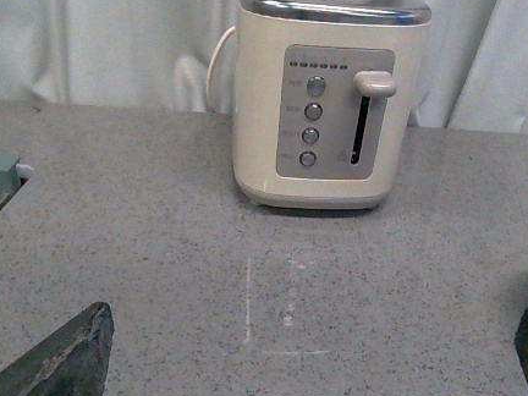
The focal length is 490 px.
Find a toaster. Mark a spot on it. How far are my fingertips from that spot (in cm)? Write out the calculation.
Where the fingertips would meet: at (314, 319), depth ≈ 10.2 cm
Toaster: at (331, 40), depth ≈ 37.3 cm
Ahead = object depth − fingertip depth = 37.3 − 10.2 = 27.1 cm
Right of the fingertips ≈ 4.1 cm
Down from the fingertips ≈ -16.4 cm
Total distance = √(ahead² + right² + down²) = √(27.1² + 4.1² + (-16.4)²) = 31.9 cm
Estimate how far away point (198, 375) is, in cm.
30.3
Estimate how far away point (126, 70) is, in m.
0.662
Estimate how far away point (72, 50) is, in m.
0.647
